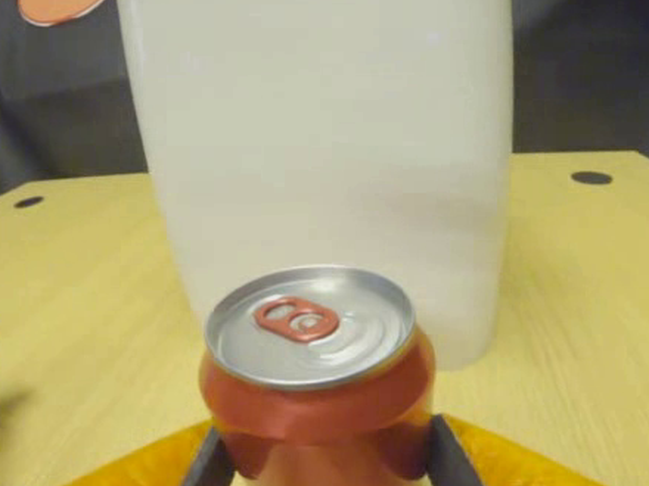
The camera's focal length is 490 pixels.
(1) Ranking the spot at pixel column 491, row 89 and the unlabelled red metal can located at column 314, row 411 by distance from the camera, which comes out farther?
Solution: the spot at pixel column 491, row 89
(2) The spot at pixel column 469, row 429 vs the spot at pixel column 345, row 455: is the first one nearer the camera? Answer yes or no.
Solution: no
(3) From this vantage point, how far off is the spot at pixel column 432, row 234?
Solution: about 21.5 cm
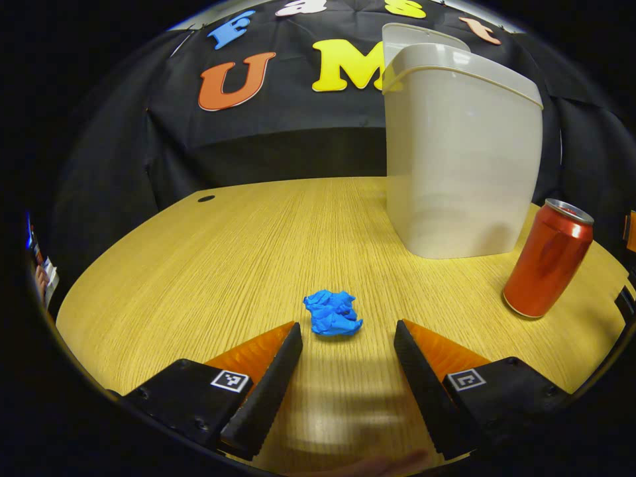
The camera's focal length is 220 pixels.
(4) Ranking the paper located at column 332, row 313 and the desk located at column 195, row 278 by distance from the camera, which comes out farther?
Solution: the desk
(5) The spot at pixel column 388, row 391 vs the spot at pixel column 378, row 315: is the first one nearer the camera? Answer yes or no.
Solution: yes
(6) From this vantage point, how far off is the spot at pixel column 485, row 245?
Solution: about 19.3 cm
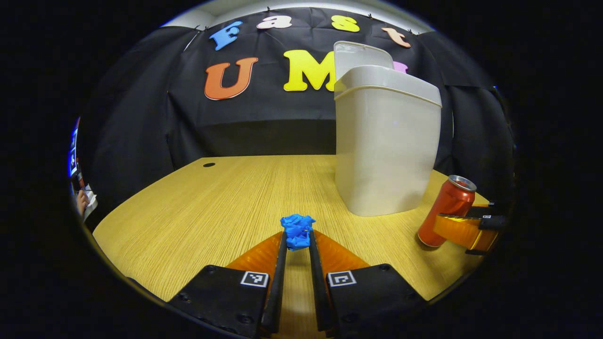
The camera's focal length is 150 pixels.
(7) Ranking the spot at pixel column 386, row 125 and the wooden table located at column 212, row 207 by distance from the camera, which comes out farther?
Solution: the wooden table located at column 212, row 207
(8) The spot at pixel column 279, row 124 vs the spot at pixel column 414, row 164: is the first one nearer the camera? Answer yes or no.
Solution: no
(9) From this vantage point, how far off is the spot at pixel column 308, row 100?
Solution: about 57.6 cm
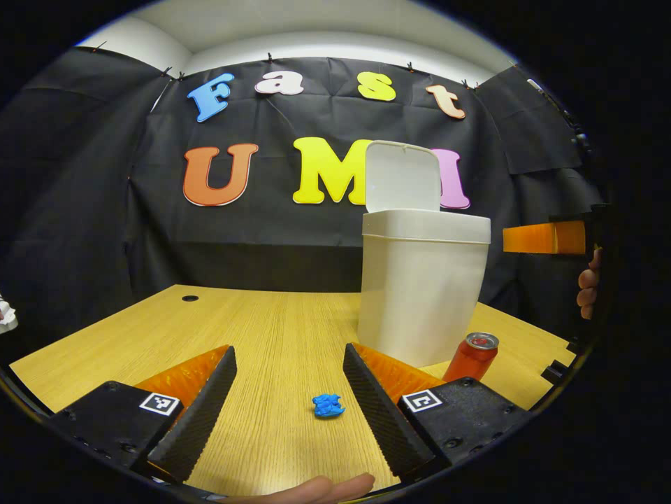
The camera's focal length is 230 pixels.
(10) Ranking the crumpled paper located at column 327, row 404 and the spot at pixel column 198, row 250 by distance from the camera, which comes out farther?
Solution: the spot at pixel column 198, row 250
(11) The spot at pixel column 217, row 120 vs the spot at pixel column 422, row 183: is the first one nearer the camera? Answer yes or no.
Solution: no
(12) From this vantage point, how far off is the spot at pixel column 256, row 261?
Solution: about 69.2 cm
